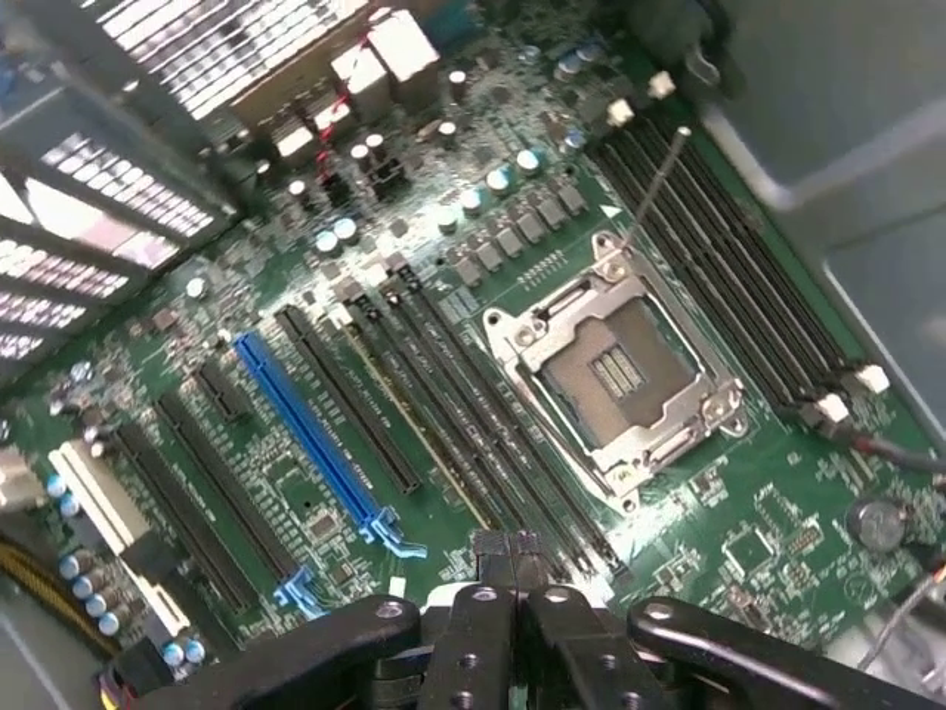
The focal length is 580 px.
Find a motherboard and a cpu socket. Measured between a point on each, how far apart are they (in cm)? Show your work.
Motherboard: pixel (445, 343), depth ≈ 23.8 cm
Cpu socket: pixel (625, 385), depth ≈ 24.0 cm
Gap across the image ≈ 7.6 cm
Depth gap = 24.0 − 23.8 = 0.2 cm
Total distance = √(gap across the image² + depth gap²) = √(7.6² + 0.2²) = 7.6 cm
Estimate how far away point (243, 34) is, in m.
0.18
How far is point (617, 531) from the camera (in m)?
0.24
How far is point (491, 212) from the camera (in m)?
0.24
